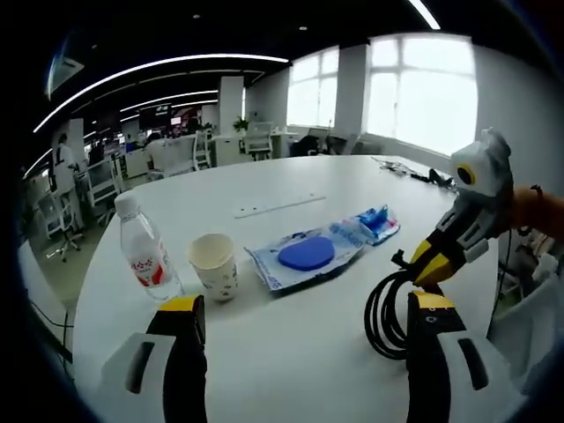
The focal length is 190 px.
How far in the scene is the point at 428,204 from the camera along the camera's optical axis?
612mm

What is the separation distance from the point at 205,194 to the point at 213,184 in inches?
3.93

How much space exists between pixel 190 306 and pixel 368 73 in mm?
3281

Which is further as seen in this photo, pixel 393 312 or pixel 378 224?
pixel 378 224

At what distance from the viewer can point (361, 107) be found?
2.428 meters

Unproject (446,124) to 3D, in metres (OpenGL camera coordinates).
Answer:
(1.772, 1.125, -1.530)

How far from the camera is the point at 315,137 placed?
2571mm

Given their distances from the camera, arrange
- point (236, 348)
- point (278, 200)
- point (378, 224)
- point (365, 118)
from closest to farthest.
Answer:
point (236, 348)
point (378, 224)
point (278, 200)
point (365, 118)

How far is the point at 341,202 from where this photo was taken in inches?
22.37

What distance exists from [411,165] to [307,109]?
2.972m

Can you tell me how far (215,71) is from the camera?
11.526 ft

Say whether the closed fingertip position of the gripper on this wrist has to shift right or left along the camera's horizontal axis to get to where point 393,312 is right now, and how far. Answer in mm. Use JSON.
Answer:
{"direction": "right", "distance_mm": 98}

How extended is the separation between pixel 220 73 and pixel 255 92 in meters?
1.514

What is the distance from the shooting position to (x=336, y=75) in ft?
8.797

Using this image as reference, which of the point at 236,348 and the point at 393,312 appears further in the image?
the point at 236,348

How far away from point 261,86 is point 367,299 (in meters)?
6.340

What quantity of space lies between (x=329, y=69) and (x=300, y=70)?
3.219 feet

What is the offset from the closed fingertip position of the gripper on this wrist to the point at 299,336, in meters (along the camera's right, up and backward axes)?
(0.001, -0.100, -0.078)

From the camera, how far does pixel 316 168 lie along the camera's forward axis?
2.997 feet

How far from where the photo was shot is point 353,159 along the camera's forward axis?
1.257 metres

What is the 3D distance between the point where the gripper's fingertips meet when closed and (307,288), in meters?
0.162

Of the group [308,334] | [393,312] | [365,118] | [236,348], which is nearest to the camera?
[393,312]

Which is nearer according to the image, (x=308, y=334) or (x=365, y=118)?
(x=308, y=334)

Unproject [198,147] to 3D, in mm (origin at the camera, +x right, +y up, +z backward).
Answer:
(-1581, 1088, -2453)

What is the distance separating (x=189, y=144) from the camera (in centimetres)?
175.2

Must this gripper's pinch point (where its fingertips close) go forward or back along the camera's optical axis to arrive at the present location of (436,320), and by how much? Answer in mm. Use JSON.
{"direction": "back", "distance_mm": 61}

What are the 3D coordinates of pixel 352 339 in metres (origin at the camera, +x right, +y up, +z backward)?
(0.067, -0.157, -0.197)
